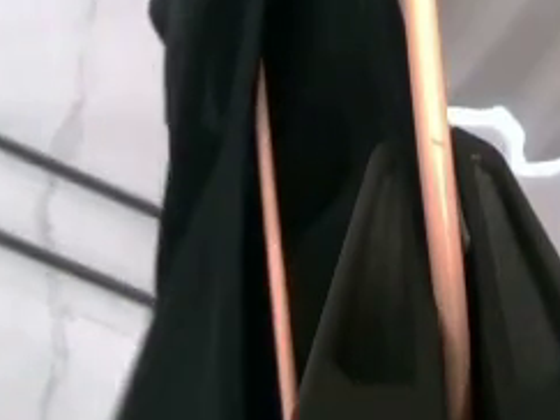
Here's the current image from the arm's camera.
The surface at (130, 19) and the surface at (125, 248) are forty-four centimetres apart.
Seen from the camera, the surface at (519, 153) lies at a depth of one hundred forty-nine centimetres.
From the lens, the surface at (74, 340) is about one hundred ten centimetres away.
